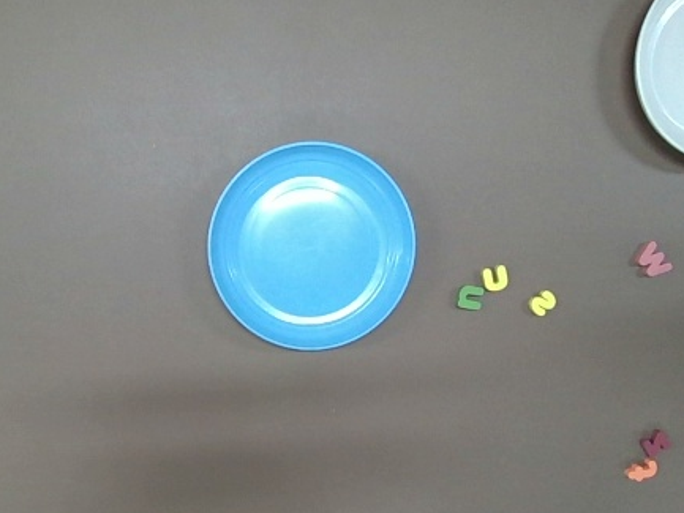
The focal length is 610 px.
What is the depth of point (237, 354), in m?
0.619
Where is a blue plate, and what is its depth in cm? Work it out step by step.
Position in the image: (310, 237)
Edge pixels: (209, 246), (416, 246)
Span in pixels = 416 - 209 = 207 px
True span ≈ 19.7 cm
Depth = focal length × true span / span in pixels = 610 × 19.7 / 207 = 58.1 cm
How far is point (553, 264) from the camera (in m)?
0.610
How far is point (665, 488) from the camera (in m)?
0.645
